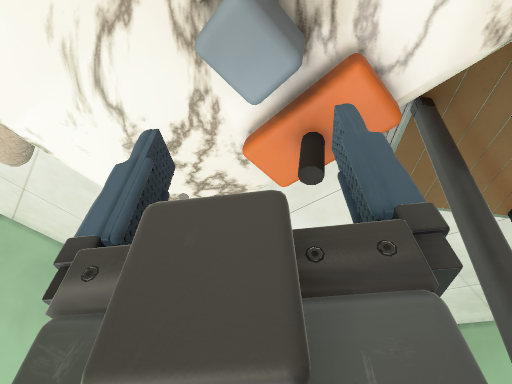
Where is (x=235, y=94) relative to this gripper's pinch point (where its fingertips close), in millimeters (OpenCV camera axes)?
(-14, -58, 90)

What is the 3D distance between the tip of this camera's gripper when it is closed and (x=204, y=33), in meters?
0.074

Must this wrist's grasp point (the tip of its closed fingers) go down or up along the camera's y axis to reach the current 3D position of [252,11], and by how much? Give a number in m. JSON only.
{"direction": "up", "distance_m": 0.072}

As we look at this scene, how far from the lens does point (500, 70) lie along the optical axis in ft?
2.350

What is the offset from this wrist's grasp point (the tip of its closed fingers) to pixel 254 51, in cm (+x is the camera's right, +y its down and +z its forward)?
(0.4, -5.6, 1.3)

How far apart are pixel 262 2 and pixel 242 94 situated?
0.055 m

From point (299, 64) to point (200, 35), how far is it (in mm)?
65

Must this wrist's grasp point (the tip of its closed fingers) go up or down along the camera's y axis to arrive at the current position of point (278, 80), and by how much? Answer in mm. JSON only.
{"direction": "up", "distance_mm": 43}

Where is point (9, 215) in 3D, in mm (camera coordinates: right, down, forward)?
(-1962, 187, 2155)

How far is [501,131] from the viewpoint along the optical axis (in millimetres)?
833

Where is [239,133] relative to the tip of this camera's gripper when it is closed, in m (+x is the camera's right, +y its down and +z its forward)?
(-0.012, -0.029, 0.121)

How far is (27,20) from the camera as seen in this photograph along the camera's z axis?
0.754 ft

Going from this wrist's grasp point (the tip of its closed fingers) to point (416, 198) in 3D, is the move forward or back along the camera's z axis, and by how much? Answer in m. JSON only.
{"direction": "back", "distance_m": 0.066}

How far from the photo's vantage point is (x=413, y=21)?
0.184 m

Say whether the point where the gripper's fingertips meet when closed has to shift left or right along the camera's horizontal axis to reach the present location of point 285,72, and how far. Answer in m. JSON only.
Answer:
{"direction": "right", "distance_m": 0.023}

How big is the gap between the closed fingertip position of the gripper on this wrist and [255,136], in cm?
9.8

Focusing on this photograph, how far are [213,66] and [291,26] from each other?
0.059 meters

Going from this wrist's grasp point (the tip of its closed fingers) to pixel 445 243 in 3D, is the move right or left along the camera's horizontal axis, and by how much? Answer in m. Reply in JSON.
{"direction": "right", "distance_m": 0.059}

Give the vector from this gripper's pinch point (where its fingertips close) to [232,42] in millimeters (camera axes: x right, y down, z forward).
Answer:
(-10, -61, 11)

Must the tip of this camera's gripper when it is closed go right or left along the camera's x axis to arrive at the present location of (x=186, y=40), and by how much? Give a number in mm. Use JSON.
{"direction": "left", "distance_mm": 52}
